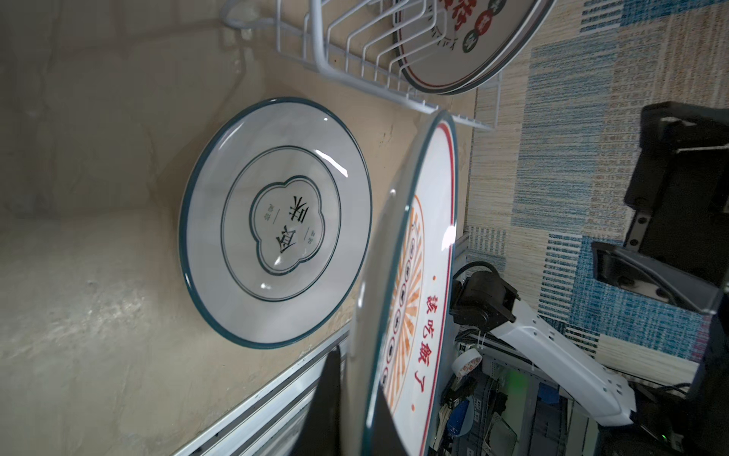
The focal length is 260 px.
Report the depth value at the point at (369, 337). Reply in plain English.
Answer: It's roughly 0.066 meters from the lens.
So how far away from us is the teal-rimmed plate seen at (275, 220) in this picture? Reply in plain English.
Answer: Its depth is about 0.222 meters.
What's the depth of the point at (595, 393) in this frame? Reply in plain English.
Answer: Roughly 0.369 meters.
